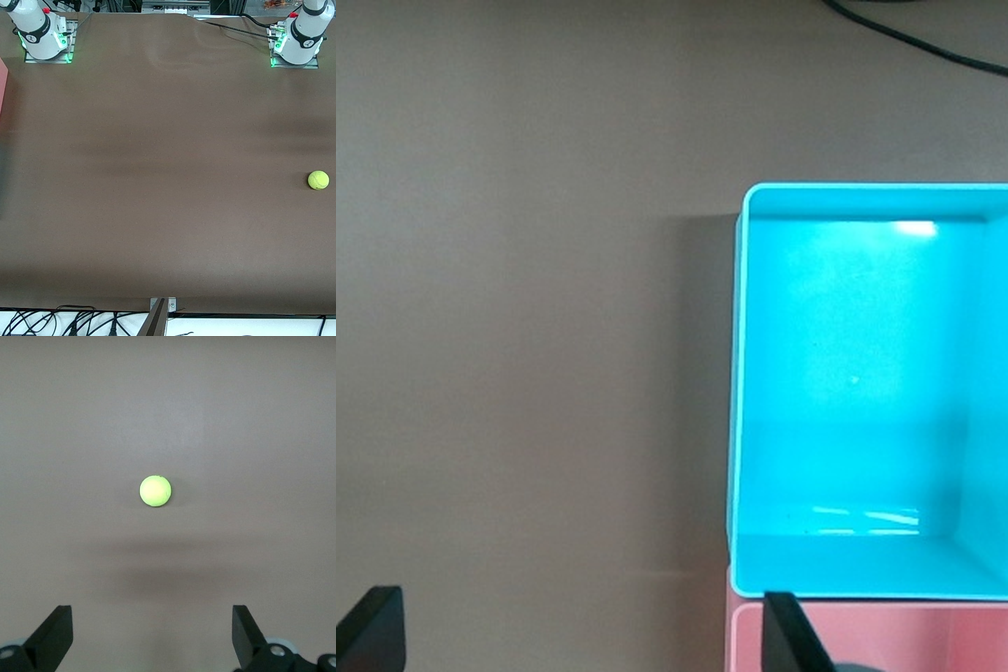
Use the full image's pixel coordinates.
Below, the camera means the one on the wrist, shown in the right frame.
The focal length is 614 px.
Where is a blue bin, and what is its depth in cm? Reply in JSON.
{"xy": [894, 394], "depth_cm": 55.6}
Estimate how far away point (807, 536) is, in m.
0.576
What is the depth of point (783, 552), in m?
0.544
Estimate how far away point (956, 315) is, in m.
0.544
